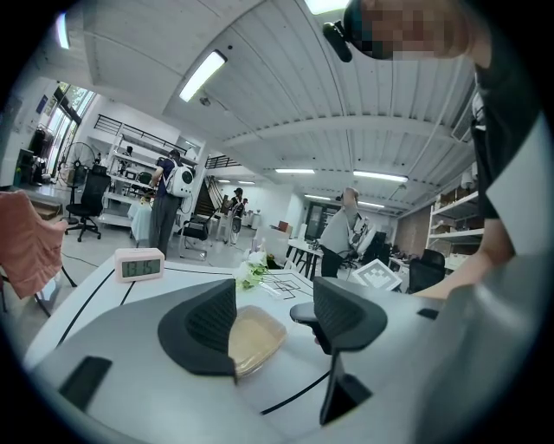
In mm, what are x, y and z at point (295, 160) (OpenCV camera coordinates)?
(568, -1732, 3621)

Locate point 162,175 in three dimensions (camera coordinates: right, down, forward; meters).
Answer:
(-1.503, -0.584, 1.353)

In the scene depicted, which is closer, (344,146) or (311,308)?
(311,308)

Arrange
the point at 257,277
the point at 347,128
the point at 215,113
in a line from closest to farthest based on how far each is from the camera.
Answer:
1. the point at 257,277
2. the point at 347,128
3. the point at 215,113

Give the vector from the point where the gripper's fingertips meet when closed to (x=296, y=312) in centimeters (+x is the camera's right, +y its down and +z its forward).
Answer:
(2.6, 10.3, 8.1)

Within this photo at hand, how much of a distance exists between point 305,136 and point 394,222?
14.700 feet

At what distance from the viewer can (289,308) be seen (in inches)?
14.02

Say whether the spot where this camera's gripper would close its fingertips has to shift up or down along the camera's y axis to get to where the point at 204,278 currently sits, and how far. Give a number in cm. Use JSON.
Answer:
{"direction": "down", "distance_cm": 14.4}

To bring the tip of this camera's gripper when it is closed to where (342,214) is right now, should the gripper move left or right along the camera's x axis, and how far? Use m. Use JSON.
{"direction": "right", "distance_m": 0.820}

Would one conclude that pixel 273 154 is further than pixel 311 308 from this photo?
Yes

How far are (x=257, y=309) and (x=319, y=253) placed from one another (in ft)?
5.026

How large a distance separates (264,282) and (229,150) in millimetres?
4089

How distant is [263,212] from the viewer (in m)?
4.472

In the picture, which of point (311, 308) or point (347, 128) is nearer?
point (311, 308)

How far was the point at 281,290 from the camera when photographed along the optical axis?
455mm

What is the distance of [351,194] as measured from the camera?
1.436 meters

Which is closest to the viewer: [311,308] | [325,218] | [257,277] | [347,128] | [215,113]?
[311,308]

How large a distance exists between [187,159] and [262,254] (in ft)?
10.376

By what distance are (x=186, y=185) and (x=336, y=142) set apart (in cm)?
281.1

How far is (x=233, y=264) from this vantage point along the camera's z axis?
7.122ft

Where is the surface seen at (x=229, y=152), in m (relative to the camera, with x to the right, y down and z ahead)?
(-1.401, -2.045, 3.571)

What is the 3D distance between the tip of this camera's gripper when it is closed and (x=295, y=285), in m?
0.467

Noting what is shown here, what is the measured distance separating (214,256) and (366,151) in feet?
12.270

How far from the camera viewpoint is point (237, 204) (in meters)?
3.315

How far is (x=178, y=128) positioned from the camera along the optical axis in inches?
91.54

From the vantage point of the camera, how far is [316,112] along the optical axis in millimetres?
1743

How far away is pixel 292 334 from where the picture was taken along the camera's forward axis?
0.828ft
